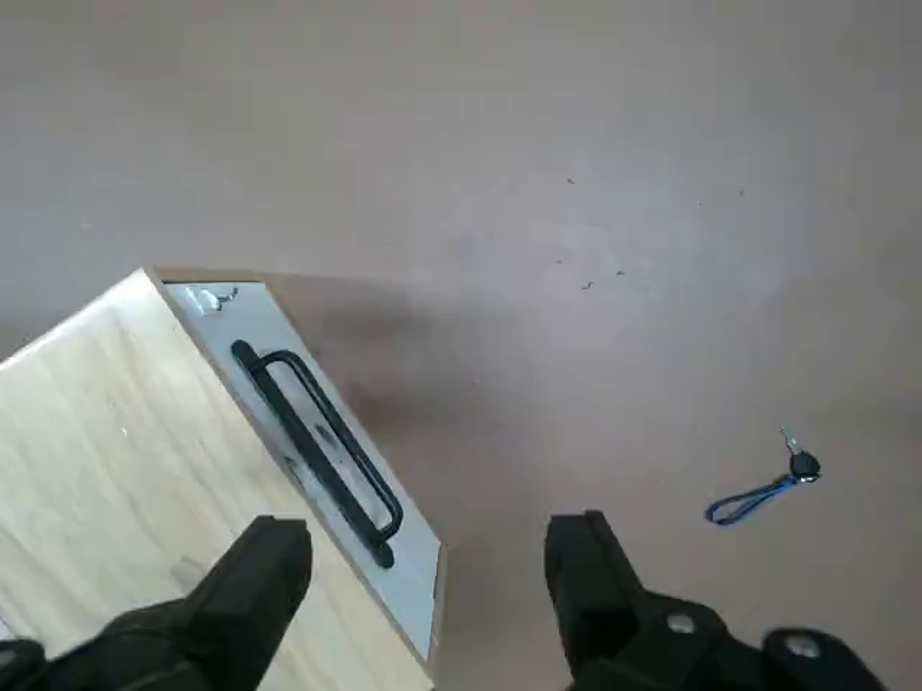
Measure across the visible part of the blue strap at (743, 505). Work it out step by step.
Physical span ≈ 9.4 cm
Edge pixels: (707, 519), (793, 487)
Span in pixels = √((793 − 707)² + (519 − 487)²) = 92 px
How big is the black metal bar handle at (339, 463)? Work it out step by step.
Physical span ≈ 16.5 cm
Edge pixels: (265, 354), (389, 536)
Span in pixels = √((389 − 265)² + (536 − 354)²) = 220 px
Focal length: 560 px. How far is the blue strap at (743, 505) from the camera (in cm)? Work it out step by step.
Depth = focal length × physical span / span in pixels = 560 × 9.4 / 92 = 57.2 cm
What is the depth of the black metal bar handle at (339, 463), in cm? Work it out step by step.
Depth = focal length × physical span / span in pixels = 560 × 16.5 / 220 = 42.0 cm
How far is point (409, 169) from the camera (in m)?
0.541
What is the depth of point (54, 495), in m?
0.366
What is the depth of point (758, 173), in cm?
53.7
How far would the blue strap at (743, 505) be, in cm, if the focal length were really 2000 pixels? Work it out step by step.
Depth = focal length × physical span / span in pixels = 2000 × 9.4 / 92 = 204.3 cm
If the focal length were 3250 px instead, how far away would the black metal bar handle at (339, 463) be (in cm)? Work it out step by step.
Depth = focal length × physical span / span in pixels = 3250 × 16.5 / 220 = 243.8 cm
